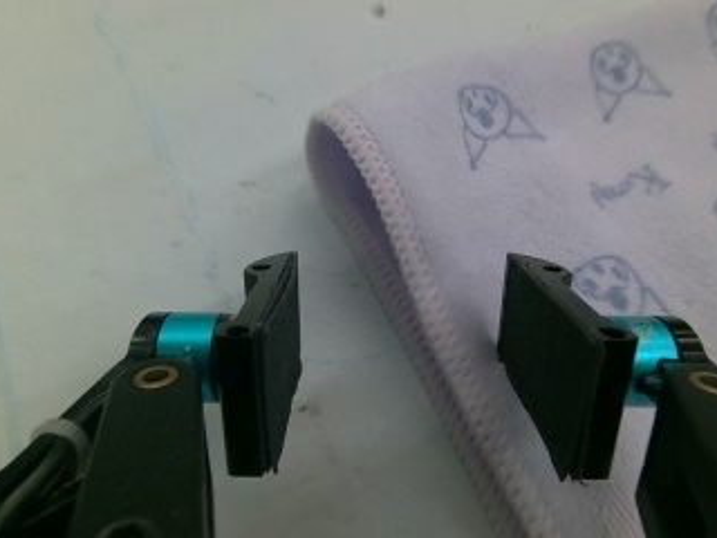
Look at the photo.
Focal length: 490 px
* **camera depth of the point at [599, 456]:** 7 cm
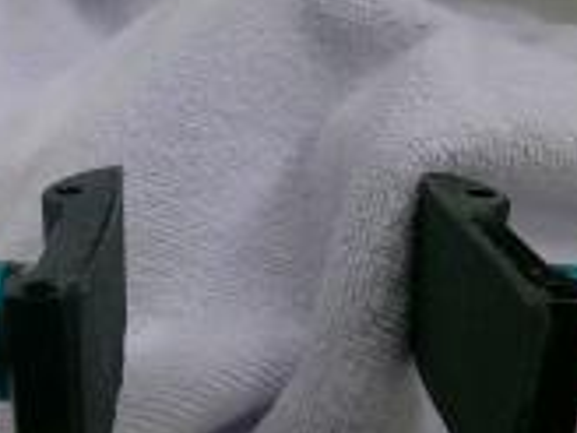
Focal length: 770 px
* **camera depth of the point at [459, 54]:** 14 cm
